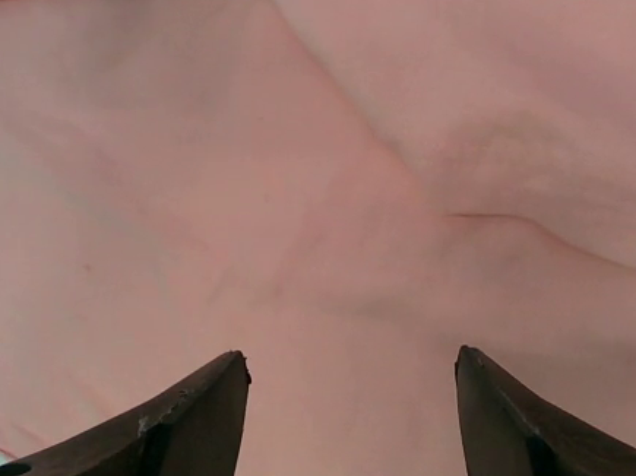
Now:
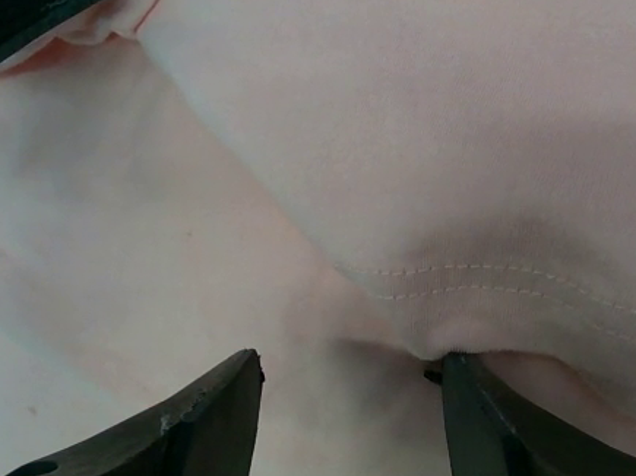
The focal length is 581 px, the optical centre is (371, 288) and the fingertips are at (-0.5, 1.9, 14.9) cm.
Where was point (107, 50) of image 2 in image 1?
out of view
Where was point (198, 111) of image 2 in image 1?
[290, 20]
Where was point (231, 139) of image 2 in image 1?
[316, 43]
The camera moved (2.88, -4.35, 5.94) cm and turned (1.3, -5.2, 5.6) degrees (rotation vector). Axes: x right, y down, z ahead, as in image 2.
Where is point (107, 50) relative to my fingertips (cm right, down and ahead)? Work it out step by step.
Same point in image 1: out of view, so can't triangulate
Depth by eye ≈ 19.3 cm
Right of the camera ≈ -8.9 cm
Down from the camera ≈ -8.0 cm
From the fingertips = (right, down, depth) - fingertips = (-8.9, -8.0, 19.3) - (-0.5, 1.9, 14.9) = (-8.4, -9.9, 4.4) cm
Between the fingers? no
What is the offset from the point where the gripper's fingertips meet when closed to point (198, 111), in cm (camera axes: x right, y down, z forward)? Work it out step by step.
Same point in image 1: (290, 20)
Lens distortion: small
Without the rotation = (290, 20) rotated by (-1.3, 5.2, -5.6) degrees = (319, 45)
Disparity in x = 319 - 198 = 121 px
Pixels from centre = 319 - 371 = -52 px
Depth = (focal length · move right - pixels from centre · move ahead) / disparity = (581 · 2.88 - (-52) · 5.94) / 121 = (1673.28 - (-308.88)) / 121 = 1982.16 / 121 = 16.4 cm
Right of the camera = (x - centre x) · depth / focal length = (198 - 371) · 16.4 / 581 = -4.9 cm
Down from the camera = (y - centre y) · depth / focal length = (111 - 288) · 16.4 / 581 = -5.0 cm
From the fingertips = (right, down, depth) - fingertips = (-4.9, -5.0, 16.4) - (-0.5, 1.9, 14.9) = (-4.4, -6.9, 1.5) cm
Between the fingers? no
